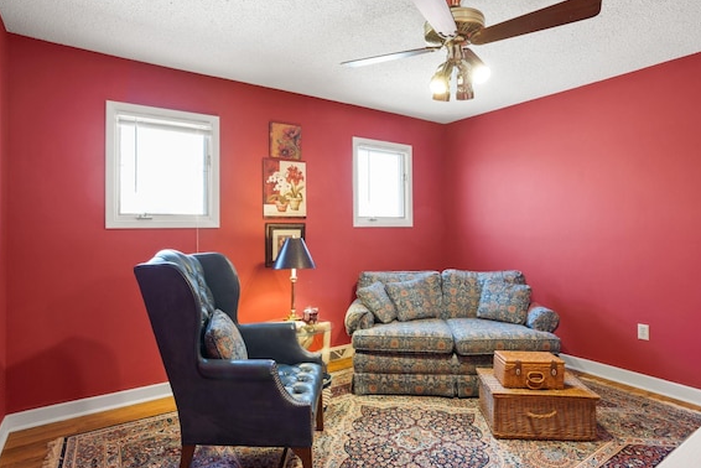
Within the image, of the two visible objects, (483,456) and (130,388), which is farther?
(130,388)

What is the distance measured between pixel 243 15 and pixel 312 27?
422mm

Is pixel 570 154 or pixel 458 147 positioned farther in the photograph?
pixel 458 147

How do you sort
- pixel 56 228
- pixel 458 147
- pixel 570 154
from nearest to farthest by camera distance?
1. pixel 56 228
2. pixel 570 154
3. pixel 458 147

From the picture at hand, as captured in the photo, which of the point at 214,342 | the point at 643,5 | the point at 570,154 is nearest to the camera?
the point at 214,342

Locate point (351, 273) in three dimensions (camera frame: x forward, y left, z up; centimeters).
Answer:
(415, -1, -39)

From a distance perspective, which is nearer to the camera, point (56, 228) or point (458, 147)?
point (56, 228)

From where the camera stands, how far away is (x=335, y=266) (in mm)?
4042

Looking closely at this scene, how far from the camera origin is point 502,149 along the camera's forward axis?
433 cm

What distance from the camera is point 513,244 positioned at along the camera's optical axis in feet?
13.9

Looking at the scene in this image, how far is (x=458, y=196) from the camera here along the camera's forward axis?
4802mm

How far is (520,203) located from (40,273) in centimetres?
407

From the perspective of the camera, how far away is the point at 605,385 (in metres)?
3.33

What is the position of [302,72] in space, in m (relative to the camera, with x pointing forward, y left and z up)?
(3.27, 0.38, 1.29)

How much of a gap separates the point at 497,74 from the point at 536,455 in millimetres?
2746

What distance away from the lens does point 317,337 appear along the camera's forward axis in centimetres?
378

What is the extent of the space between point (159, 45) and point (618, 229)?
379 centimetres

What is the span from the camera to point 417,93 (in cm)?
381

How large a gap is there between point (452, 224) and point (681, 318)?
2320 millimetres

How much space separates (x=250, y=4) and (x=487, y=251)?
11.0 ft

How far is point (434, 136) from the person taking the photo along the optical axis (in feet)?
15.9

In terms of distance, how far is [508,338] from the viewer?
304 centimetres

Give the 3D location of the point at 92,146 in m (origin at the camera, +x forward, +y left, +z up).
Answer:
(2.85, 1.79, 0.61)
